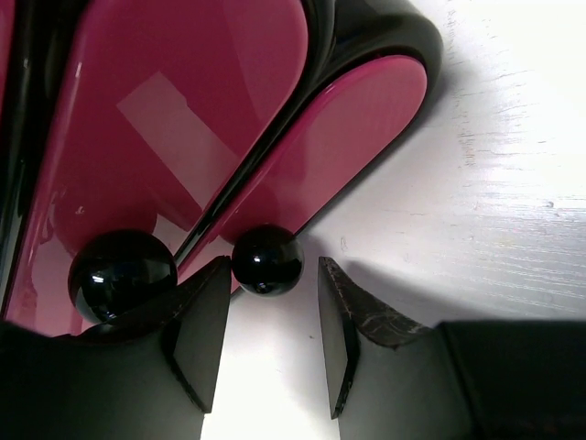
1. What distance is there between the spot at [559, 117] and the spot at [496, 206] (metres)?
0.032 metres
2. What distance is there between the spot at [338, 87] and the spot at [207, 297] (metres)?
0.070 metres
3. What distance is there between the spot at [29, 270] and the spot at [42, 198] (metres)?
0.033 metres
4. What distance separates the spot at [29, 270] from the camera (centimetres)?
10.5 centimetres
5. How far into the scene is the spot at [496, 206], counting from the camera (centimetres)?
12.0 centimetres
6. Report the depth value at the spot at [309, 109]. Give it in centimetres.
10.0 centimetres
